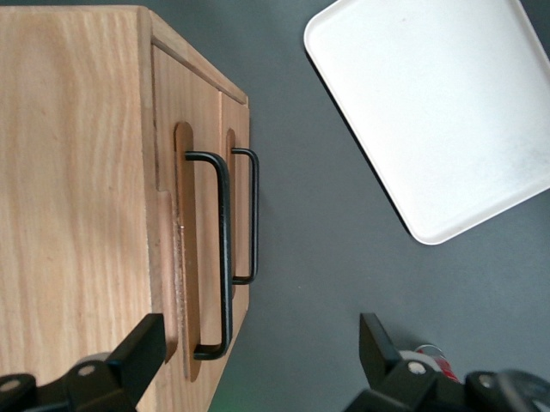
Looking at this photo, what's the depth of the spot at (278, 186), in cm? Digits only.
52.4
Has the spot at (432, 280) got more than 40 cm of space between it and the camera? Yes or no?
yes
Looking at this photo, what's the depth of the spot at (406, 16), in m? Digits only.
0.461
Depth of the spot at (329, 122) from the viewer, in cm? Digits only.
49.9
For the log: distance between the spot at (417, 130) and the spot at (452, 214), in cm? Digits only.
14.0
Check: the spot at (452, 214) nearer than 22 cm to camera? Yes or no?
no
